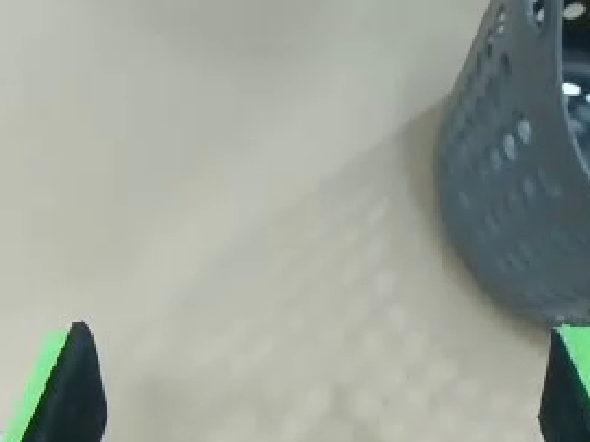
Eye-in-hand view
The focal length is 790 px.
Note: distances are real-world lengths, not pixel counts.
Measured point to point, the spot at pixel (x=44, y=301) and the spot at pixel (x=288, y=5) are 23.0 centimeters apart.
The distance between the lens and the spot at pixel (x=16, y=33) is 45.0 centimeters.
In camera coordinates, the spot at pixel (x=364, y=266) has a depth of 44.2 centimeters.
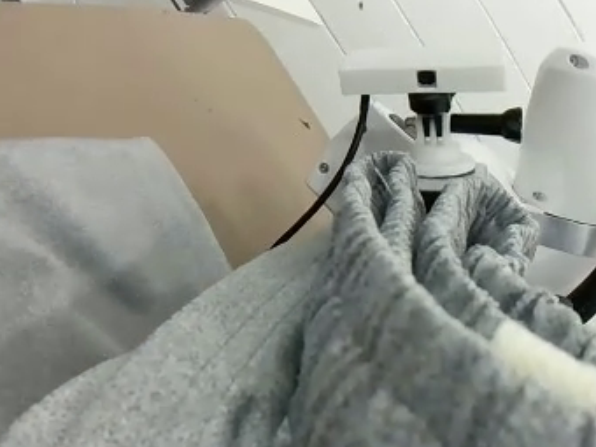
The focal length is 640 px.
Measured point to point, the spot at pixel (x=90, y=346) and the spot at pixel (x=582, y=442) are 18.3 centimeters apart.
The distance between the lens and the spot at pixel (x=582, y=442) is 8.0 centimeters.
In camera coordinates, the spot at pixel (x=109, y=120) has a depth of 31.4 centimeters.
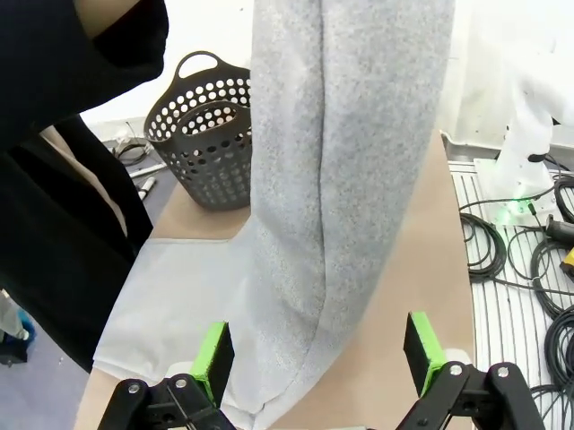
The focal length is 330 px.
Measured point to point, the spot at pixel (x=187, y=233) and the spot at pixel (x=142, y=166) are 183.1 centimeters apart.
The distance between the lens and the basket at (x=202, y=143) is 46.2 centimeters.
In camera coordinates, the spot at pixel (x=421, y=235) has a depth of 52.0 centimeters.
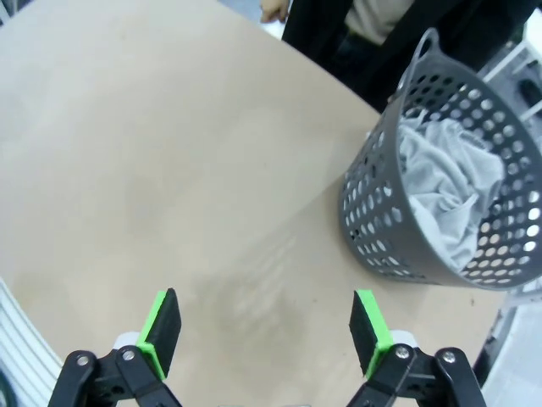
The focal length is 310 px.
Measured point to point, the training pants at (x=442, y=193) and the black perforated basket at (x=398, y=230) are 11.2 centimeters apart.
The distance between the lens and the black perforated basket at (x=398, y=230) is 24.5 centimeters.
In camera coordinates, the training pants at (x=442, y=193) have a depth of 30.9 centimeters.
